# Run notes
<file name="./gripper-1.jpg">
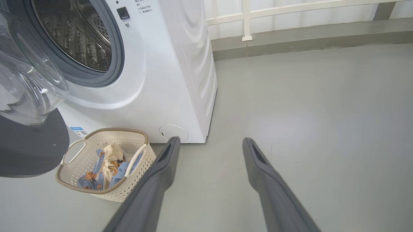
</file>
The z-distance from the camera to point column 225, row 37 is 118 cm.
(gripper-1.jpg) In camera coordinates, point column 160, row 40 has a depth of 34 cm.
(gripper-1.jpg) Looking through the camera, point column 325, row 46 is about 92 cm away.
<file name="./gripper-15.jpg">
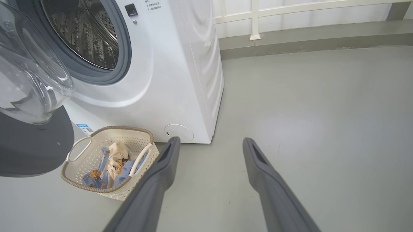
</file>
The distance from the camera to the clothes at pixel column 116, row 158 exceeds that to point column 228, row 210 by 9 cm.
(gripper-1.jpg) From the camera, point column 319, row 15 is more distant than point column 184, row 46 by 61 cm.
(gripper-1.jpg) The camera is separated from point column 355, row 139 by 47 cm.
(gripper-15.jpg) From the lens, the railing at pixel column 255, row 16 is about 98 cm away.
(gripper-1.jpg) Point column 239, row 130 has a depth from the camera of 60 cm.
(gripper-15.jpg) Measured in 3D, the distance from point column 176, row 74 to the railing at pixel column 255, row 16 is 88 cm.
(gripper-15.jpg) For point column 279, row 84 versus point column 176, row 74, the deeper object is point column 279, row 84.
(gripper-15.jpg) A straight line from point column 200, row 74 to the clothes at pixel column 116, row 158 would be 38 cm long.
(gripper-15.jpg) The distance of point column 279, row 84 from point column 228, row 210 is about 61 cm.
